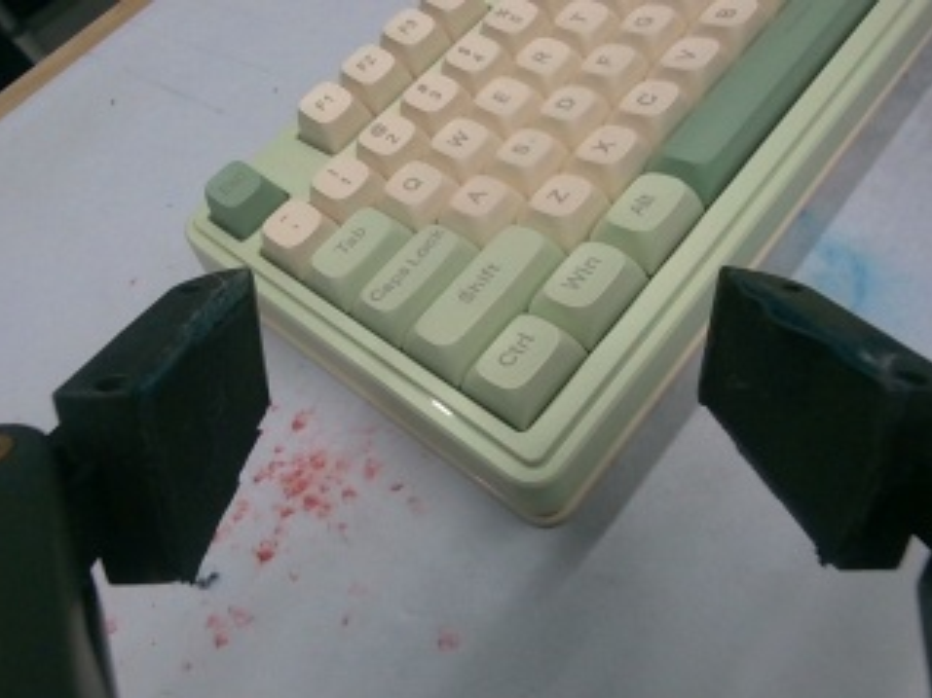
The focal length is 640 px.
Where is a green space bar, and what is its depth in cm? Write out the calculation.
Location: (728, 124)
Opposite edges: (737, 65), (787, 106)
Size in the image = sqrt((787 - 737)^2 + (106 - 65)^2) = 65 px
Actual size ≈ 1.6 cm
Depth = focal length * actual size / size in the image = 640 * 1.6 / 65 = 15.8 cm
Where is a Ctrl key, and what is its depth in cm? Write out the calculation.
Location: (527, 363)
Opposite edges: (492, 409), (555, 328)
Size in the image = sqrt((555 - 492)^2 + (409 - 328)^2) = 103 px
Actual size ≈ 2.1 cm
Depth = focal length * actual size / size in the image = 640 * 2.1 / 103 = 13.0 cm
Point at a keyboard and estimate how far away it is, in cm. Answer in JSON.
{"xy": [553, 153], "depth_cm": 16.3}
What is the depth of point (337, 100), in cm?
19.0
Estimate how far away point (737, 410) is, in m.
0.097
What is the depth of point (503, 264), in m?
0.147
